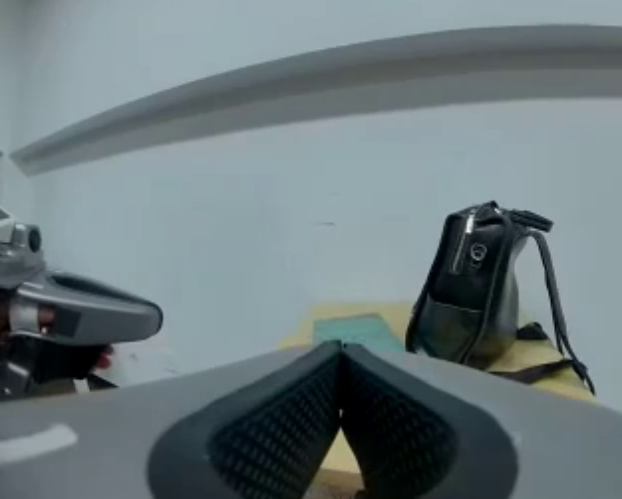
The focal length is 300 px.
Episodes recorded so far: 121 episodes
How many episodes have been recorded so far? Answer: 121 episodes
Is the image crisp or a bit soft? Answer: A bit soft and blurry
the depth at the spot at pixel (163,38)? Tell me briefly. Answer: About 84.2 cm.
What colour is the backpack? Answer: Black
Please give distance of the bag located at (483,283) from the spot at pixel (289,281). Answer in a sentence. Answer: I'd say 67.5 cm.
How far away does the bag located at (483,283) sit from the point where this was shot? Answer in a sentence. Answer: That's 41.7 cm.
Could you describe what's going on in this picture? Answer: A dark gripper with textured pads points toward a yellowish tabletop where a backpack stands beside a flat greenish item. Another grey mechanical device reaches in from the left. Behind everything is a plain pale wall with a long grey strip running across it.
